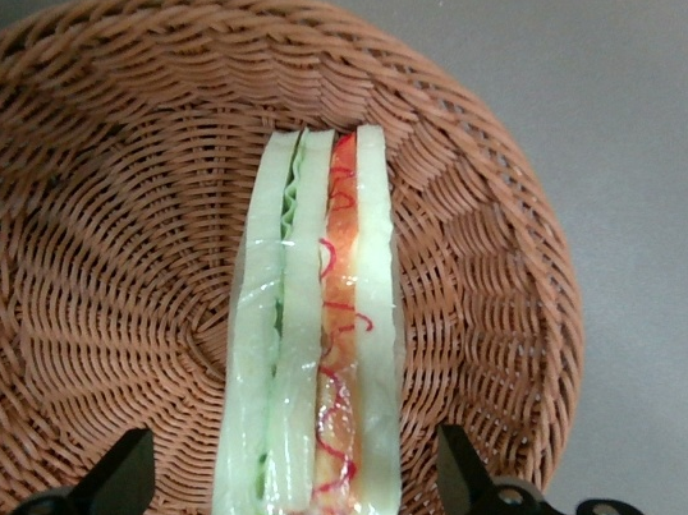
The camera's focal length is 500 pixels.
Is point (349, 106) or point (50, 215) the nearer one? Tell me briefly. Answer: Point (349, 106), it seems.
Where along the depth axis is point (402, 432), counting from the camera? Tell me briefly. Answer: Roughly 0.250 m.
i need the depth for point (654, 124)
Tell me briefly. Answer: Approximately 0.226 m.
